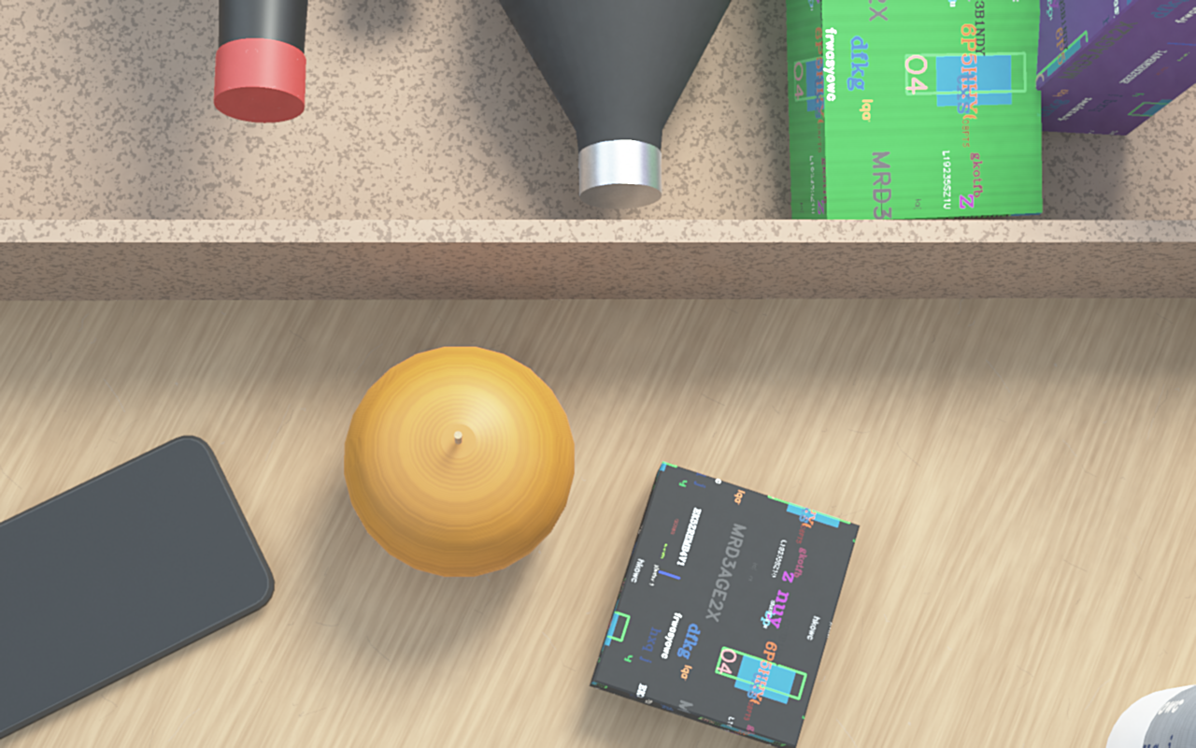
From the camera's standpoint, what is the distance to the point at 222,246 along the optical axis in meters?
0.64

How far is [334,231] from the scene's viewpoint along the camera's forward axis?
0.64 meters

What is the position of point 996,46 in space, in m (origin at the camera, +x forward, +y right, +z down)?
(0.686, 0.147, -0.120)

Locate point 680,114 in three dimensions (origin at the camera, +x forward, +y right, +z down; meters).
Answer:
(0.733, 0.032, -0.102)

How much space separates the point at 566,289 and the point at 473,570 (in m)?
0.12

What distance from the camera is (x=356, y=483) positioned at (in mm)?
641

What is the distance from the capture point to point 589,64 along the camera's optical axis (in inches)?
26.19

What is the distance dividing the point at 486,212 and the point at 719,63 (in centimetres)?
11.1

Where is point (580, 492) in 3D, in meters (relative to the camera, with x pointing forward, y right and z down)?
(0.700, -0.006, 0.044)

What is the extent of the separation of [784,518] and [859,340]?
0.281 ft

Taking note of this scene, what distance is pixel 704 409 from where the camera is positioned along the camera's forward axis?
2.329 feet

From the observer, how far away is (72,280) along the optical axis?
0.68 metres

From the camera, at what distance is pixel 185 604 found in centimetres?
67.4

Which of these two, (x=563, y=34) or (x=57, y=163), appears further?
(x=57, y=163)

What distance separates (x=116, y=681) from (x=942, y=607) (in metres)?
0.30

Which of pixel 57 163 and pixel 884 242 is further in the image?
pixel 57 163

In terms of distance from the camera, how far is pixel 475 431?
2.054ft

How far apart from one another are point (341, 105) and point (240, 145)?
4.2cm

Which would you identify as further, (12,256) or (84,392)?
(84,392)

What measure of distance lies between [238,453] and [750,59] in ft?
0.83

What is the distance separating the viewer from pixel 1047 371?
0.72 m
